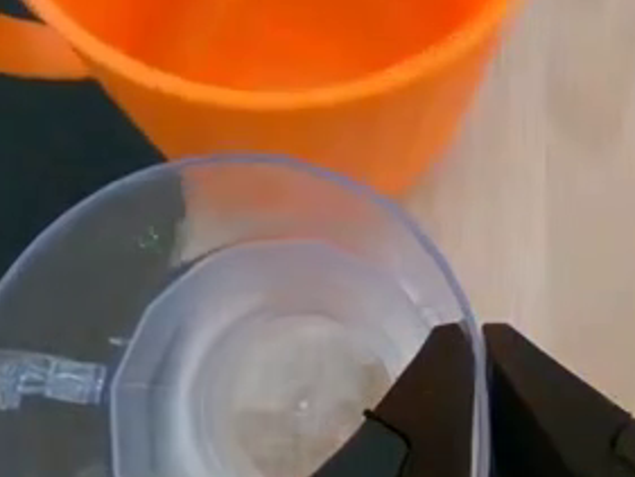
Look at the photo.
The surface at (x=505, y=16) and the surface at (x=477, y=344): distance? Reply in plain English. approx 4.7 centimetres
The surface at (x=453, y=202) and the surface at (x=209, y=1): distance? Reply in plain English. approx 8.3 centimetres
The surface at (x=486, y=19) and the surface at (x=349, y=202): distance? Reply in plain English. approx 3.6 centimetres
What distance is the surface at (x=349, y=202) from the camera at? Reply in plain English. It's roughly 12.0 centimetres from the lens.
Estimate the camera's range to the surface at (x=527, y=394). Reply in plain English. I'd estimate 7.8 centimetres.
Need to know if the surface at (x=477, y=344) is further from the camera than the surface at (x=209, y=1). No
